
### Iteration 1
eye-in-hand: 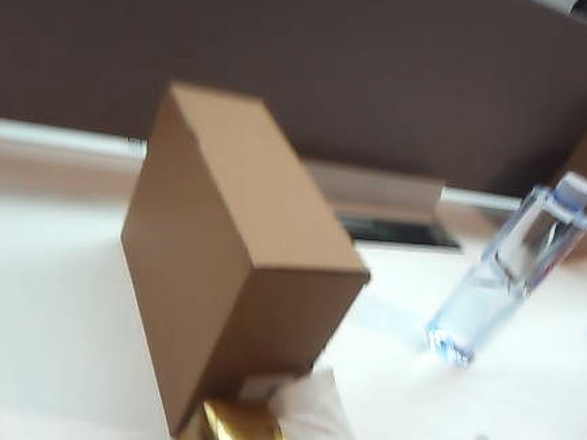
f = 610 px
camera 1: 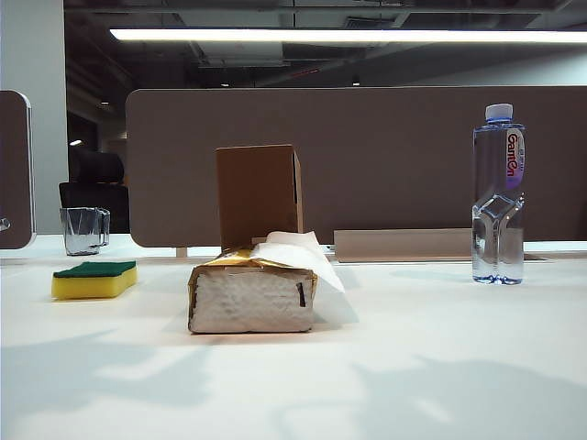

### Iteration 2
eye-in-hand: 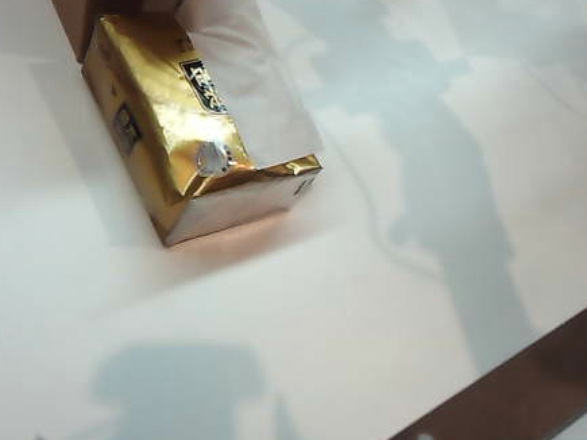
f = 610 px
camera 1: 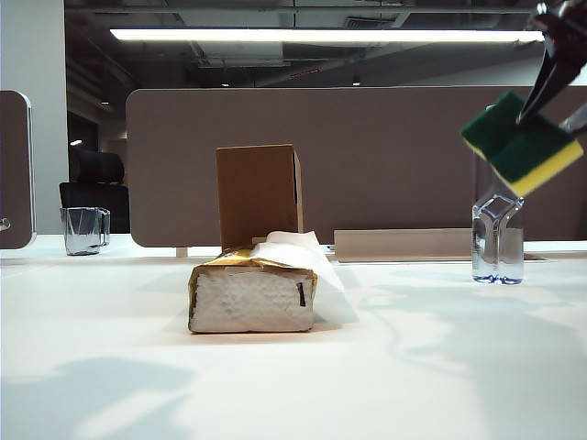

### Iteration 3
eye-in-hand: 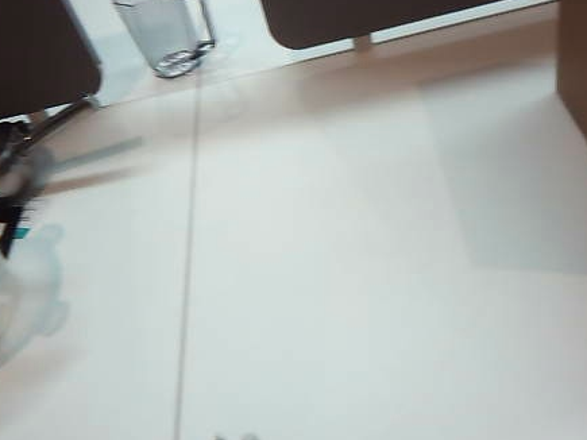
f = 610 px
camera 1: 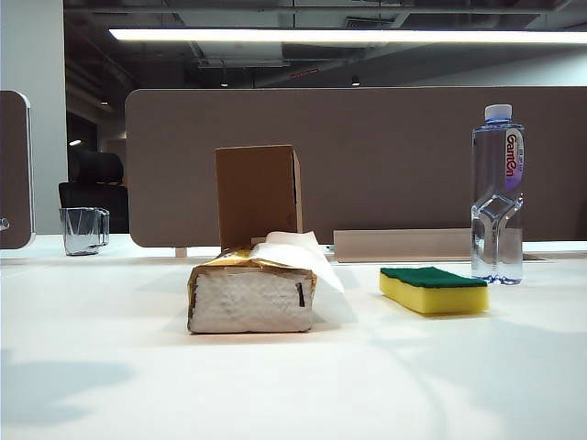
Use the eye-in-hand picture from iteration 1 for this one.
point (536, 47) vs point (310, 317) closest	point (310, 317)
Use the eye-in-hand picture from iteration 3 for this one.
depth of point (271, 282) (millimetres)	503
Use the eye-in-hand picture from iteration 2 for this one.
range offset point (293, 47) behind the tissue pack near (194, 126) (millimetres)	155
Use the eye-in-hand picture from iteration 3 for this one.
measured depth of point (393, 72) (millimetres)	670
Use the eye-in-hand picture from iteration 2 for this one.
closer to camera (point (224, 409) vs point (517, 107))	point (224, 409)
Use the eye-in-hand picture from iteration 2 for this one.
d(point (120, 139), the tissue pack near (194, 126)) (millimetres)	58
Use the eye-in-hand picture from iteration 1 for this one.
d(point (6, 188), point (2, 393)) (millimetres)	244
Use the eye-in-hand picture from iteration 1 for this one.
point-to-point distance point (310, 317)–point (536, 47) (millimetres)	627
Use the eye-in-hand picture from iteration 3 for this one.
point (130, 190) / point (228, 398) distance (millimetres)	278
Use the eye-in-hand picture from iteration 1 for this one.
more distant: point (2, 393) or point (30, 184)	point (30, 184)
